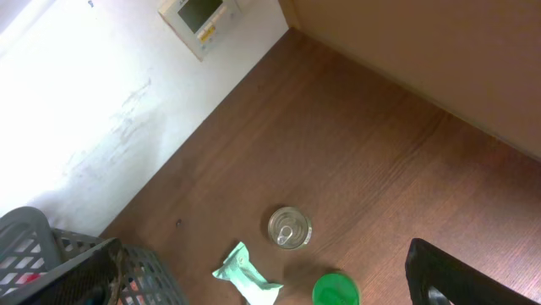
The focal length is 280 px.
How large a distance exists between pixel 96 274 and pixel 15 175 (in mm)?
539

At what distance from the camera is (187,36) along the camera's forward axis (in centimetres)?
50.6

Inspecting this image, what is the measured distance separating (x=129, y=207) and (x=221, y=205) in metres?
0.253

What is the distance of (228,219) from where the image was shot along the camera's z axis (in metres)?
0.573

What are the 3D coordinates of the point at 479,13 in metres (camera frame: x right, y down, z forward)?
(0.250, -0.163, 0.320)

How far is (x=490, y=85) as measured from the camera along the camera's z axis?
38.8cm

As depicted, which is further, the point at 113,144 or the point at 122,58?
the point at 113,144

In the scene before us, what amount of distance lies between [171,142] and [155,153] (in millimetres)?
44

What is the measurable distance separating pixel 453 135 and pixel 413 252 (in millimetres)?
487

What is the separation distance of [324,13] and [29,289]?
59.9 cm

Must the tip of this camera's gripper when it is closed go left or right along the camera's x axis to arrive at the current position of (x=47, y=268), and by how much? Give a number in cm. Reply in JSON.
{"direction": "left", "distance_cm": 26.1}

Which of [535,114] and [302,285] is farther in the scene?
[302,285]

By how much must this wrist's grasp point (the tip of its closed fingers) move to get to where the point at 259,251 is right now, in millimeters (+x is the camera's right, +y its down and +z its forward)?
(-17, 157, 434)

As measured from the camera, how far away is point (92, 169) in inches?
21.72

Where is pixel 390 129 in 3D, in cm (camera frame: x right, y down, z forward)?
(23.4, -4.3, 52.4)

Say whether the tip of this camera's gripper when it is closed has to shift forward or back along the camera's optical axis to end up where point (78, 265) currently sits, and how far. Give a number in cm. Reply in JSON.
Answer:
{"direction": "back", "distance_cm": 2.3}

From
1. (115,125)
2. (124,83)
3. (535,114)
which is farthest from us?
(115,125)

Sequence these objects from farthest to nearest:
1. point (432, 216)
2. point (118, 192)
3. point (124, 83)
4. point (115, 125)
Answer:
point (118, 192), point (115, 125), point (124, 83), point (432, 216)

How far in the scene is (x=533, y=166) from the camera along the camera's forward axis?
0.430m

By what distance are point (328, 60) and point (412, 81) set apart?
19.0cm

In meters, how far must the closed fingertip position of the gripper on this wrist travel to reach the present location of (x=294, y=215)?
0.414

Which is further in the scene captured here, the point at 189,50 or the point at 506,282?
the point at 189,50

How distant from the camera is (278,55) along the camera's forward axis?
26.56 inches

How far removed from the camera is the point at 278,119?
613 millimetres

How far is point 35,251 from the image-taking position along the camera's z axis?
17.05 inches

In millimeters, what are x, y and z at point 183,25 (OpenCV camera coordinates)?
(-150, -224, 487)

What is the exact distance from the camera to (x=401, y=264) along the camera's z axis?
44.5 centimetres
